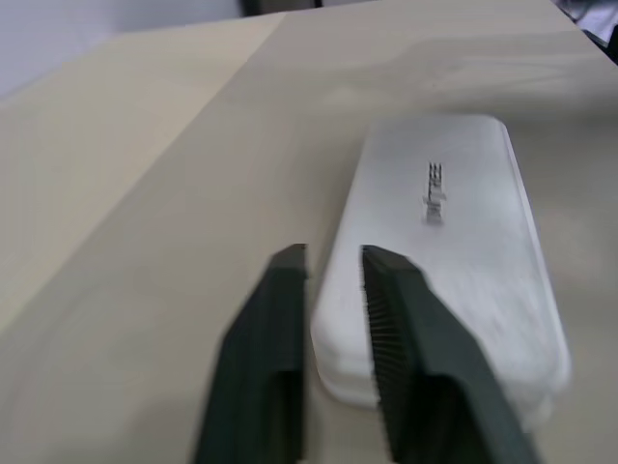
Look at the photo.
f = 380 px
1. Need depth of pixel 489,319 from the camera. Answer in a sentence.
Measured from the camera, pixel 489,319 is 0.129 m away.
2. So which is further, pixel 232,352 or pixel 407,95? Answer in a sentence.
Of pixel 232,352 and pixel 407,95, the one farther from the camera is pixel 407,95.
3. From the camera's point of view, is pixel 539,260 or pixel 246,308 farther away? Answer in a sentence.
Of the pair pixel 246,308 and pixel 539,260, the one farther out is pixel 539,260.
